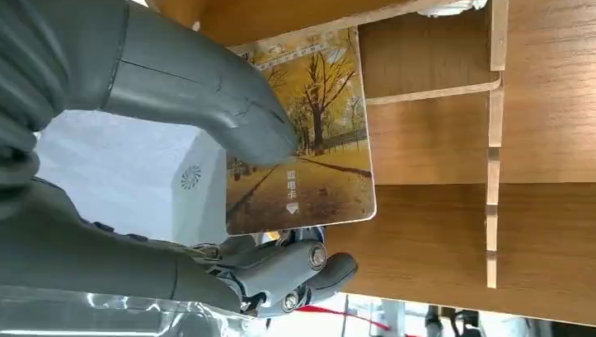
- Report the depth difference of the spot at pixel (213, 184) with respect to the spot at pixel (516, 297).
(1) 70.2cm
(2) 101.6cm
- (2) 101.6cm
- What's the range from the camera to the spot at pixel (440, 220)?
(1) 1.9cm
(2) 4.1cm
(3) 19.1cm
(4) 8.9cm
- (3) 19.1cm
- Tell me how far it is between the spot at pixel (405, 245) and the spot at pixel (213, 184).
(1) 104.1cm
(2) 166.0cm
- (1) 104.1cm
- Looking at this photo, what's the depth of the spot at pixel (459, 275)?
(1) 41.5cm
(2) 64.3cm
(3) 26.8cm
(4) 17.3cm
- (4) 17.3cm
- I want to know how far the spot at pixel (405, 245) is from the camera.
(1) 19.2cm
(2) 62.3cm
(3) 34.6cm
- (1) 19.2cm
- camera to the spot at pixel (536, 203) distance pls
(1) 17.7cm
(2) 9.6cm
- (1) 17.7cm
- Guess how far the spot at pixel (429, 214) is from the lens.
(1) 27.3cm
(2) 19.5cm
- (2) 19.5cm
